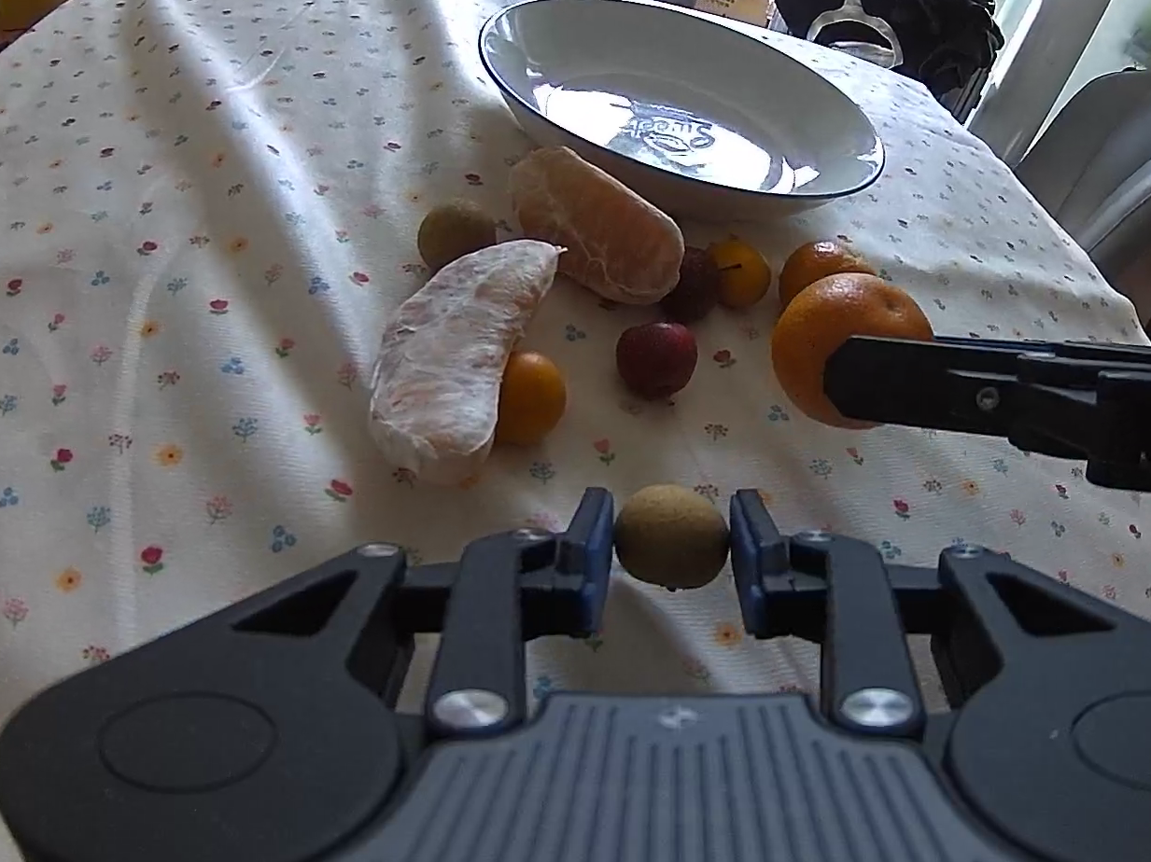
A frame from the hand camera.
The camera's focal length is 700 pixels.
How wide is the red fruit at (x=653, y=355), so I know how far to open the claw? Answer in a sentence. -> The real-world width of the red fruit at (x=653, y=355) is close to 2.5 centimetres.
So how far away from us is the red fruit at (x=653, y=355) in this picture? Answer in a sentence. -> The z-distance from the camera to the red fruit at (x=653, y=355) is 21.1 centimetres.
Figure out whether the white plate at (x=684, y=107) or the small brown-green kiwi at (x=669, y=528) is nearer the camera. Answer in a sentence. -> When the small brown-green kiwi at (x=669, y=528) and the white plate at (x=684, y=107) are compared by distance to the camera, the closer is the small brown-green kiwi.
